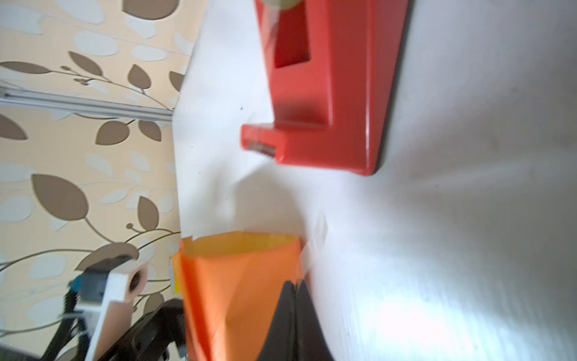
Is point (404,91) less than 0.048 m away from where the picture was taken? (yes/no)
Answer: No
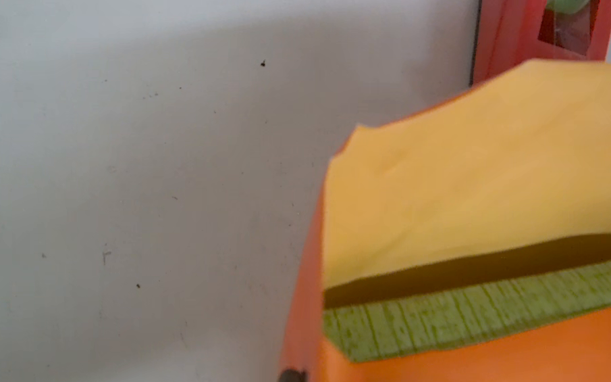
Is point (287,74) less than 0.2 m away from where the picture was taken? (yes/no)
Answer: No
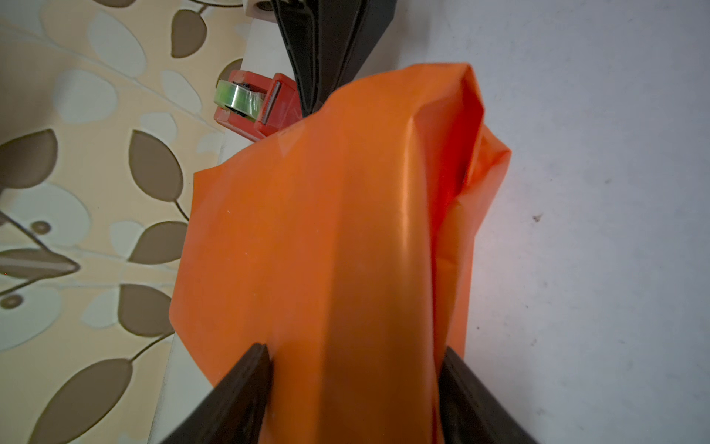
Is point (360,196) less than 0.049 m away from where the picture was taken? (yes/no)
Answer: No
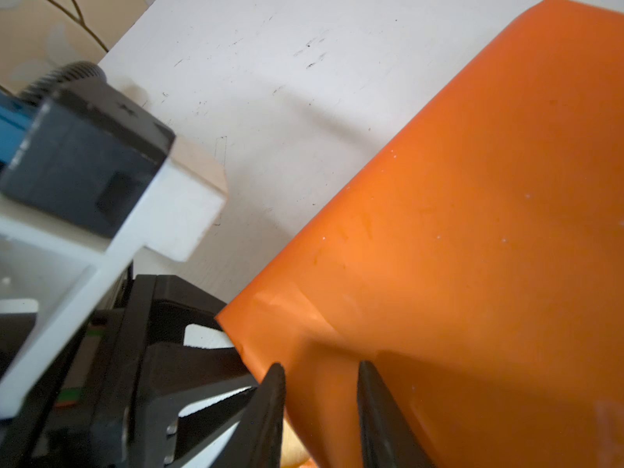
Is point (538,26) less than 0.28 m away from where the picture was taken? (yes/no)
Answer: Yes
